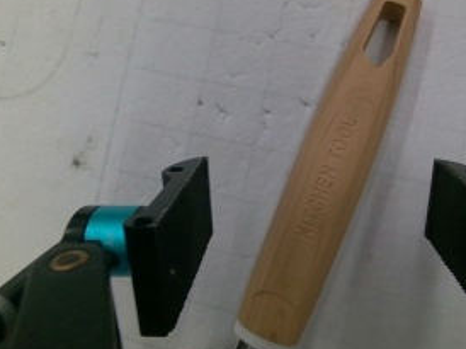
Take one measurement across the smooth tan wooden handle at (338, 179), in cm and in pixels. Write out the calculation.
Physical span ≈ 2.4 cm
Edge pixels: (294, 161), (363, 190)
Span in pixels = √((363 − 294)² + (190 − 161)²) = 75 px
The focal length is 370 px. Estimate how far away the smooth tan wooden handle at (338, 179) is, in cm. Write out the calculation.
Distance = focal length × physical span ÷ span in pixels = 370 × 2.4 ÷ 75 = 11.8 cm
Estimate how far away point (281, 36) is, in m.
0.134
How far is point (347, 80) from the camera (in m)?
0.116
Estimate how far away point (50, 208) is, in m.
0.140
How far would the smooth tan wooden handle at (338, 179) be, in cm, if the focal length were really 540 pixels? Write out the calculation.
Distance = focal length × physical span ÷ span in pixels = 540 × 2.4 ÷ 75 = 17.3 cm
